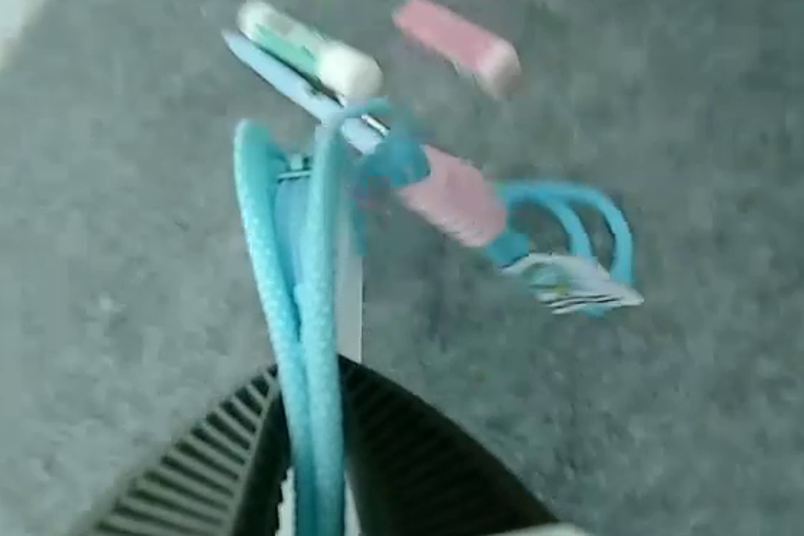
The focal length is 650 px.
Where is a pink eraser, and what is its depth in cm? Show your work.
Position in the image: (477, 51)
Edge pixels: (447, 58), (471, 23)
Size in the image = sqrt((471 - 447)**2 + (58 - 23)**2) = 42 px
Actual size ~ 1.6 cm
Depth = focal length * actual size / size in the image = 650 * 1.6 / 42 = 24.8 cm
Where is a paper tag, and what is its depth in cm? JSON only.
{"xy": [590, 286], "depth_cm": 20.6}
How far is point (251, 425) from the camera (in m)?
0.103
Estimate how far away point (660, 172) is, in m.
0.212
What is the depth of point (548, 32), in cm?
24.7
